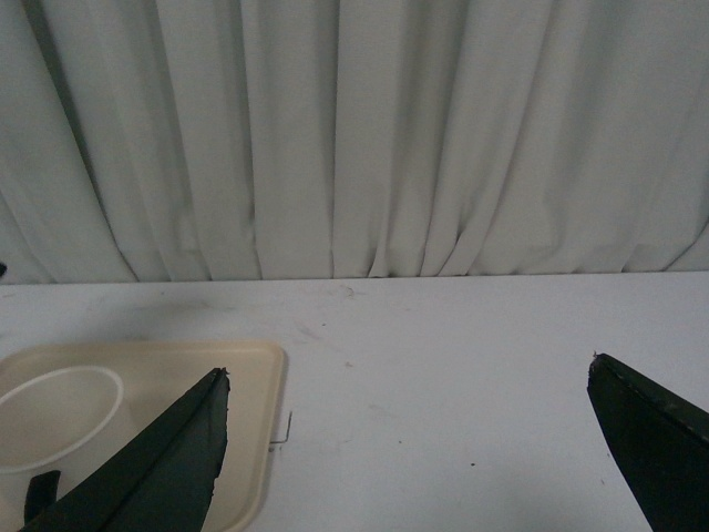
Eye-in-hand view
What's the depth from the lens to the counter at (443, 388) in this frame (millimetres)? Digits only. 442
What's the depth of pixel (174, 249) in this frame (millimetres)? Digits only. 566
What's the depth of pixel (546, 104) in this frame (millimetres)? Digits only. 478
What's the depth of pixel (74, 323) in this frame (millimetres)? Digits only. 530
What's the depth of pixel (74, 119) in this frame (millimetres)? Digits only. 471
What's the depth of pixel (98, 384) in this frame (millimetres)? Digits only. 338
